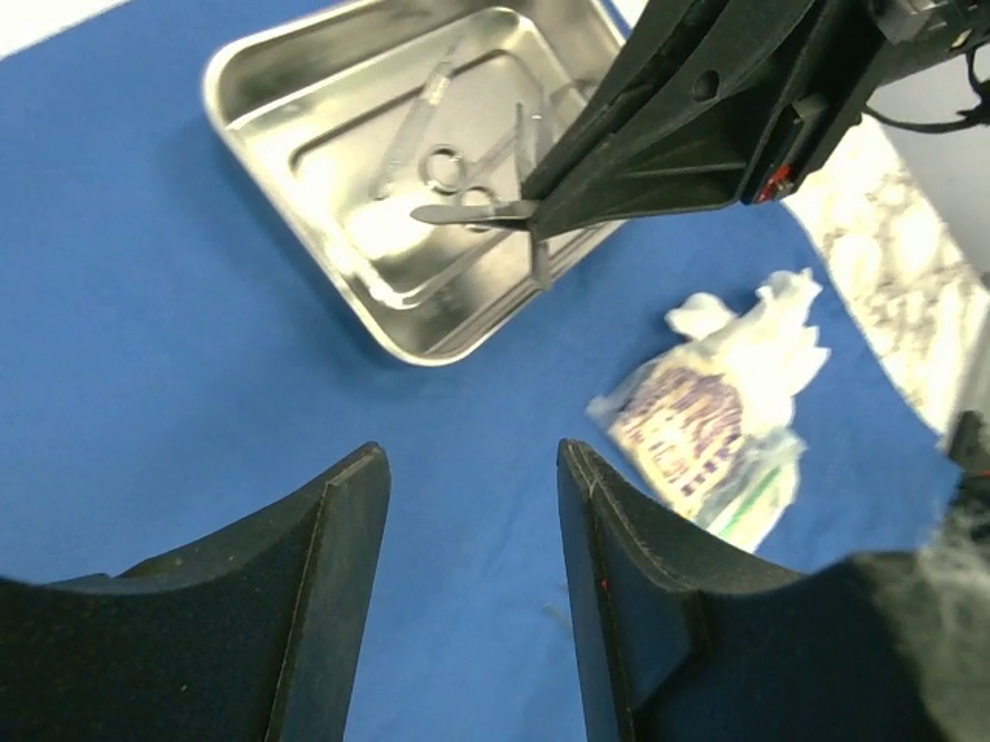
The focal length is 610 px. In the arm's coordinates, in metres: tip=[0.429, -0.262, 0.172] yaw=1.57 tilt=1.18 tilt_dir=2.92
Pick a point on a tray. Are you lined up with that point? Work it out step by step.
Tray: at (311, 99)
Going straight down, the gripper lands at: (332, 492)
Offset right in the picture ≈ -0.024 m
Offset up in the picture ≈ 0.193 m
Picture right, in the arm's axes = (cos(yaw), sin(yaw)) = (cos(1.57), sin(1.57)) = (0.001, 1.000)
Picture up, in the arm's axes = (-sin(yaw), cos(yaw)) = (-1.000, 0.001)
Move = offset right × picture right + offset up × picture up = -0.024 × (0.001, 1.000) + 0.193 × (-1.000, 0.001) = (-0.193, -0.024) m
New position = tip + move = (0.429, -0.262) + (-0.193, -0.024) = (0.236, -0.286) m
Distance to move = √((-0.193)² + (-0.024)²) = 0.194 m
Lined up (within 0.02 m)? 0.194 ≥ 0.02, so no
